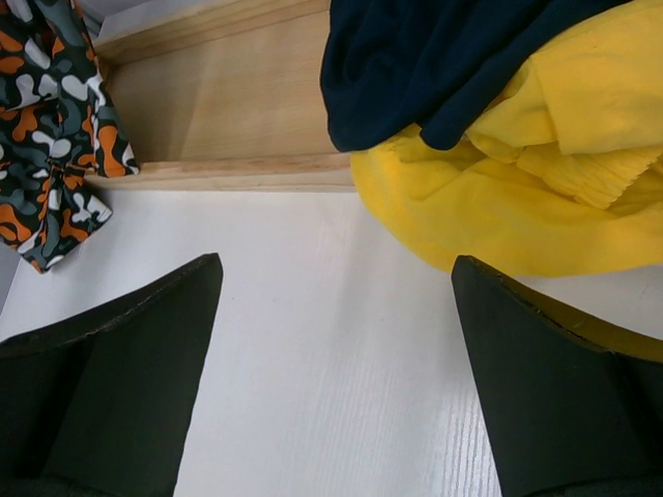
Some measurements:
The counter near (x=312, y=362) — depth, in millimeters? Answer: Approximately 353mm.
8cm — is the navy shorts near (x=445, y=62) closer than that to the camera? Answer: No.
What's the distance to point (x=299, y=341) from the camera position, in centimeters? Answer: Approximately 36.6cm.
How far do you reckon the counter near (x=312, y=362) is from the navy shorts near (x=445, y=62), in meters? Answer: Approximately 0.259m.
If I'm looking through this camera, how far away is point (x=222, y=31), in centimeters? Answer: Approximately 54.1cm.
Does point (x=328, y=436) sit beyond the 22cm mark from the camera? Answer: Yes.
